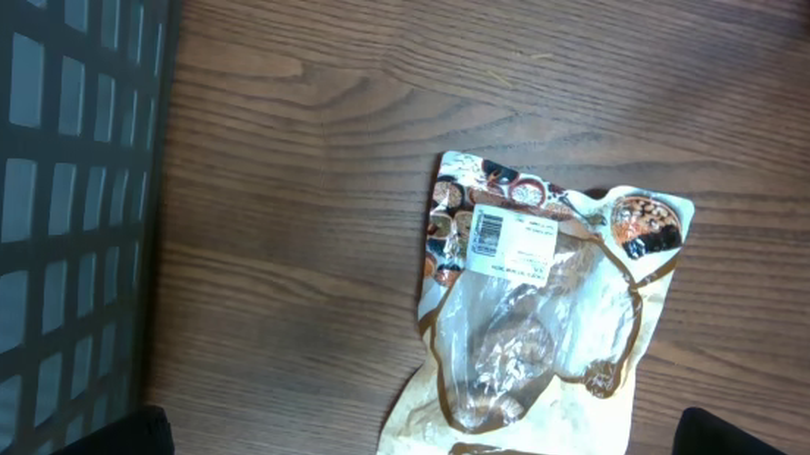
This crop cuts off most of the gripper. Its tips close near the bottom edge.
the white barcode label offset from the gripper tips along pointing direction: 18.1cm.
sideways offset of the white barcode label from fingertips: Right by 5.4cm.
